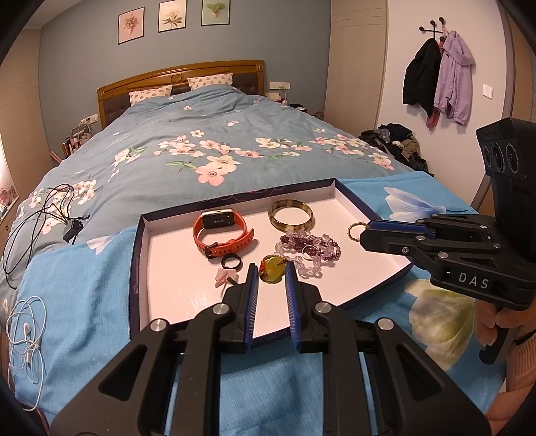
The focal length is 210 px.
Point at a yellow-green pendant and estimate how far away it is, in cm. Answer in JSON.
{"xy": [272, 265], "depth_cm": 12.7}
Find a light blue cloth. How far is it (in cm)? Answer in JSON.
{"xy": [270, 386], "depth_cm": 12.4}
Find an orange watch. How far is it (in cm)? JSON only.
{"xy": [224, 217], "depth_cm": 25.6}
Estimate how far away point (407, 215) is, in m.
0.303
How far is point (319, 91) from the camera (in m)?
2.234
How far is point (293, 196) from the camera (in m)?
0.308
